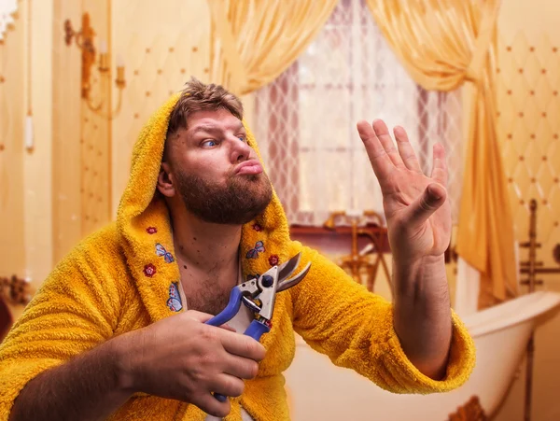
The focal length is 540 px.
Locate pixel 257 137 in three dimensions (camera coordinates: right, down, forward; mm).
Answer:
(-130, -415, 3066)

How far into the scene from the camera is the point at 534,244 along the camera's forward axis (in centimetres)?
272

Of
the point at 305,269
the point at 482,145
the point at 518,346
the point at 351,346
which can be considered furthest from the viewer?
the point at 482,145

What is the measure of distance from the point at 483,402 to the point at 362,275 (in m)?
1.02

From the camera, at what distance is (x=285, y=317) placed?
102 cm

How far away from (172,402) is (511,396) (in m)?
2.36

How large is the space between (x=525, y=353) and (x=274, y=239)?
6.28 feet

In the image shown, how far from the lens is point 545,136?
284cm

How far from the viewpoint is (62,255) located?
259 centimetres

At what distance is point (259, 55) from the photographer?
9.70 feet

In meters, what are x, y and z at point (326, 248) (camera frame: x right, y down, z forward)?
(0.26, 0.21, 3.02)

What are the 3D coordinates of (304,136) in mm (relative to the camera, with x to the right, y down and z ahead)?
(139, -414, 3020)

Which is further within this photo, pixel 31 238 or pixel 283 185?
pixel 283 185

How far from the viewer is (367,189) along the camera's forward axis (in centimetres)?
298

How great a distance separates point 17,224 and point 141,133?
1.67 meters

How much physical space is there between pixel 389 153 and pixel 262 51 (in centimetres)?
223

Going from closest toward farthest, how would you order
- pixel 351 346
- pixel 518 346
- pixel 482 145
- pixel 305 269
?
pixel 305 269 < pixel 351 346 < pixel 518 346 < pixel 482 145

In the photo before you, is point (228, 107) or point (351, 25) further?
point (351, 25)

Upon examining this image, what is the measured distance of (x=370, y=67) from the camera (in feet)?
9.82

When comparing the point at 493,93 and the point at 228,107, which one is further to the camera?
the point at 493,93

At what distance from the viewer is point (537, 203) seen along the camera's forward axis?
282 centimetres

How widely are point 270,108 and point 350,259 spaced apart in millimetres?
961

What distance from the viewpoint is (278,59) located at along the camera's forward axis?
295cm
